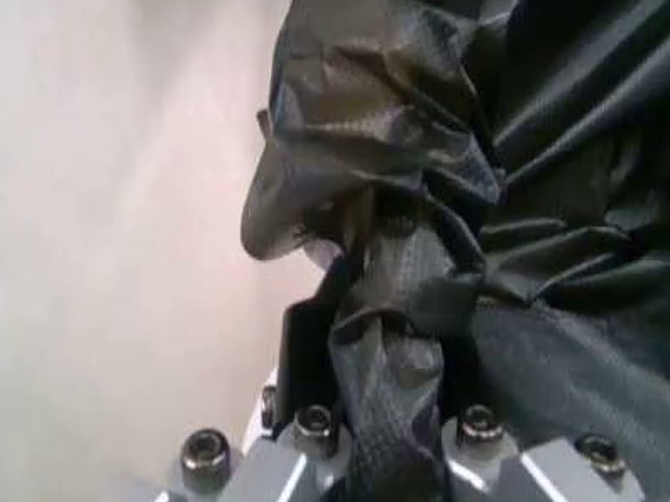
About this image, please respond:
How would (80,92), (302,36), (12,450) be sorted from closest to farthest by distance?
(302,36), (80,92), (12,450)

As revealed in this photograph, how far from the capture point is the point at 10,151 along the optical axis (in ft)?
1.062

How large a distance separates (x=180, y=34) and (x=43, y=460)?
27.1cm

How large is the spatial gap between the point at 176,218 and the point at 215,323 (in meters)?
0.073

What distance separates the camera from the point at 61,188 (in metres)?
0.341

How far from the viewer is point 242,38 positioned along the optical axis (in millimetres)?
340

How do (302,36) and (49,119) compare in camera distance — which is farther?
(49,119)

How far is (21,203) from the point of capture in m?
0.337

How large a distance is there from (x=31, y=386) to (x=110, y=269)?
9.4 centimetres

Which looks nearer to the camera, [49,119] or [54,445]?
[49,119]

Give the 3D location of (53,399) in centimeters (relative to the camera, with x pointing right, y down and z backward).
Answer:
(-21.0, 8.3, -39.6)

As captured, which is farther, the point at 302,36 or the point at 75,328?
the point at 75,328

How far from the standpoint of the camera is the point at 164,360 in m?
0.413

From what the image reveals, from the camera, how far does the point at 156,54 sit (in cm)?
32.9

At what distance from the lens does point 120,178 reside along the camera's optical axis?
35.0cm

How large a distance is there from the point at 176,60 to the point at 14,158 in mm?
108

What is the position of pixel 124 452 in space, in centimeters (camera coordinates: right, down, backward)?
(-17.1, 12.3, -43.3)

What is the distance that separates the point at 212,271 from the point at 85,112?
118 mm

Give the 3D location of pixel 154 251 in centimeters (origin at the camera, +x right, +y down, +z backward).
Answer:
(-12.5, 0.0, -37.7)

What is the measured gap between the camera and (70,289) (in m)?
0.368

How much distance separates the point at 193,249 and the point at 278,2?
0.138 metres

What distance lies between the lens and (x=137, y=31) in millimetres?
320

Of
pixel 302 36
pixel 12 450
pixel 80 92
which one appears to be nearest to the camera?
pixel 302 36
